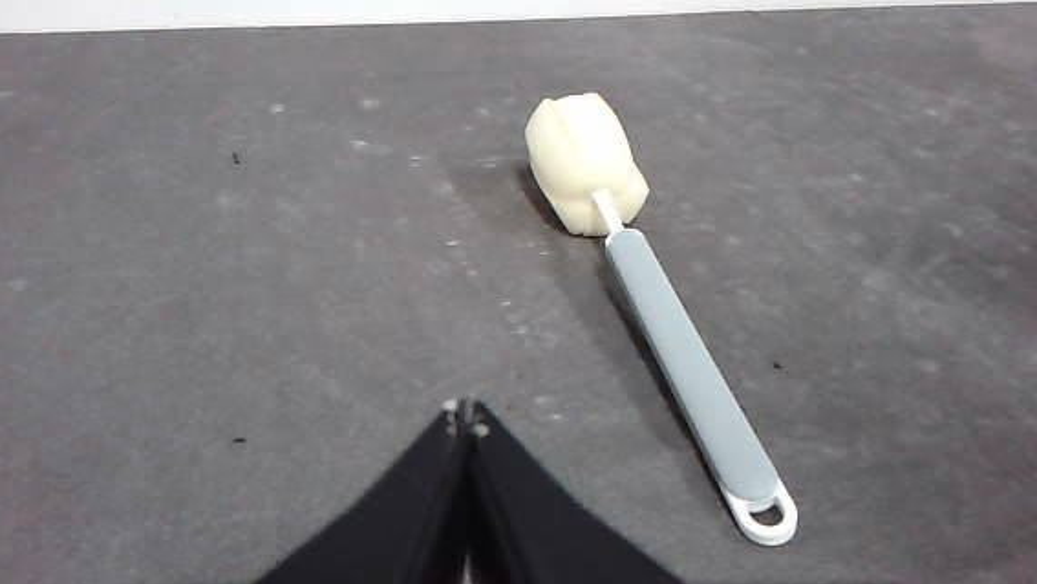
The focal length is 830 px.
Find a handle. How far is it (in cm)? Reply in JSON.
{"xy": [750, 486], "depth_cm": 27.8}
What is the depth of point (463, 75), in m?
0.649
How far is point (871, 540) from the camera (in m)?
0.272
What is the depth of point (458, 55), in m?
0.687
